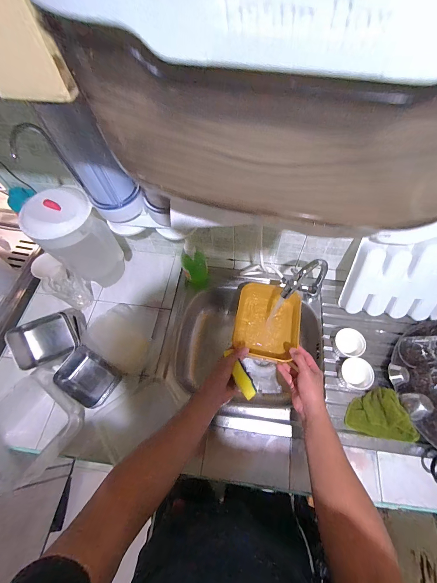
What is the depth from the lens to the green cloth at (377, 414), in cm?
64.2
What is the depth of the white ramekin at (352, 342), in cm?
72.1
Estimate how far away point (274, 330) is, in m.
0.672
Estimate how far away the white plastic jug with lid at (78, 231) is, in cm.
73.2
